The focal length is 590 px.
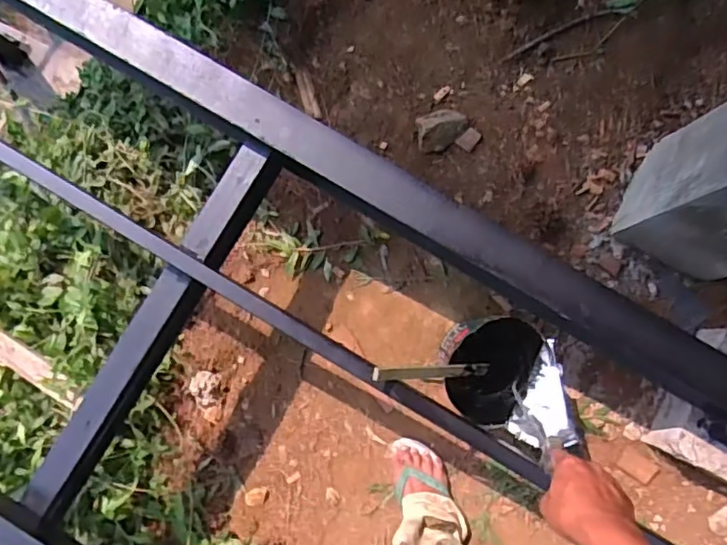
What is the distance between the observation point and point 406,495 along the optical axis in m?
1.184

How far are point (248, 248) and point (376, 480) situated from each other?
584 mm

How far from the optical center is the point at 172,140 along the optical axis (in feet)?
4.688

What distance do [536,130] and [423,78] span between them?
0.919 feet

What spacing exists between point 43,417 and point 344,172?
2.870 ft

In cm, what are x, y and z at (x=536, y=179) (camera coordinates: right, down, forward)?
(36.4, -19.6, 123.9)

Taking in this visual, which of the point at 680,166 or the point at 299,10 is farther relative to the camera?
the point at 299,10

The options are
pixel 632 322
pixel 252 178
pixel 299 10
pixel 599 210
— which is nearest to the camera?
pixel 632 322

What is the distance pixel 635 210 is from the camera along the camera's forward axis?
109.2 cm

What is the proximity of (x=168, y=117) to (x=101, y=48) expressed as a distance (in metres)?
0.355

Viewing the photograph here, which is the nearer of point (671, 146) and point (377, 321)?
point (671, 146)

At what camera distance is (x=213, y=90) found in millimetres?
1037

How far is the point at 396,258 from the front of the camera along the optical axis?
1272 mm

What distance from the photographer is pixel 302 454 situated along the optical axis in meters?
1.298

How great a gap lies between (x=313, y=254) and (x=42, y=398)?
667 millimetres

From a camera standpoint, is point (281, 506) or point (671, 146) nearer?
point (671, 146)

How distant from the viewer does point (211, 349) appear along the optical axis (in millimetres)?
1360

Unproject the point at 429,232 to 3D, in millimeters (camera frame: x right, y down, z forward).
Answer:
(110, -67, 983)

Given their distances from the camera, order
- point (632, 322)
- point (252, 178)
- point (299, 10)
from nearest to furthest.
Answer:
point (632, 322)
point (252, 178)
point (299, 10)

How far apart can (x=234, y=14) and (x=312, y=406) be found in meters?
0.968

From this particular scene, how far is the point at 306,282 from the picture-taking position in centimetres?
134.0

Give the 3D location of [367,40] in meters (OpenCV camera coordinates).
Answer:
(0.011, -0.538, 1.378)

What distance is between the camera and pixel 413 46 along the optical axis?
133.1 centimetres
